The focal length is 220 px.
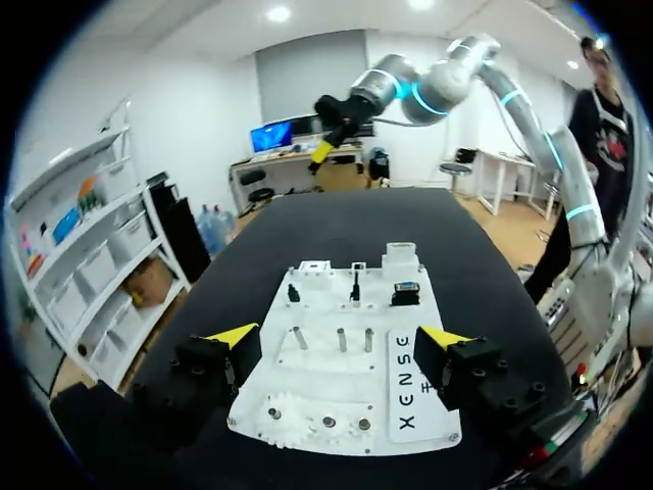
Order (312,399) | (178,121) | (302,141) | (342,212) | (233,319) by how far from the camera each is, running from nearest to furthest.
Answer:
(312,399) < (233,319) < (342,212) < (178,121) < (302,141)

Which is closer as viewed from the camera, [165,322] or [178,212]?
[165,322]

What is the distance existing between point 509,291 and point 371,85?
1.585 ft

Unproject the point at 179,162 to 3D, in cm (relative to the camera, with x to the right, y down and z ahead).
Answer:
(-158.4, -87.2, 160.6)

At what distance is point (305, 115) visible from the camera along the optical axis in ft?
9.106

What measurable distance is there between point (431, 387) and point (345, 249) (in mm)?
323

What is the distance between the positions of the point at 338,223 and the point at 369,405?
0.455m

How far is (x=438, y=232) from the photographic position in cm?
46.8

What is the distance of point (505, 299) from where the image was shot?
10.40 inches

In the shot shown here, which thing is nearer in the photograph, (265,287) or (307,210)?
(265,287)

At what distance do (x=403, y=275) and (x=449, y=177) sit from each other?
301.8 cm

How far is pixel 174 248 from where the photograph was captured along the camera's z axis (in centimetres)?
135.6

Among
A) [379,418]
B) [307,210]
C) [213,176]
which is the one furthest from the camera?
[213,176]

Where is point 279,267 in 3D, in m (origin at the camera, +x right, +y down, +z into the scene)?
(-0.117, 0.038, 0.428)

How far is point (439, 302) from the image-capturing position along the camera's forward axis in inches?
11.51

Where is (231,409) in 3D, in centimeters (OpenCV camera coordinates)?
(-12.1, 18.4, 17.4)

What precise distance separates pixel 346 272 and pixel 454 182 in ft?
7.740

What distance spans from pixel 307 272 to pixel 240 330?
0.890ft

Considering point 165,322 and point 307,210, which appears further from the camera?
point 165,322

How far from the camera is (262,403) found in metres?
0.183

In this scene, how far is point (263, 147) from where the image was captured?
2.755m

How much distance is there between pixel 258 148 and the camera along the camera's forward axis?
2.766m

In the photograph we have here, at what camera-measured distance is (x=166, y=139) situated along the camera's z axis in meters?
1.383
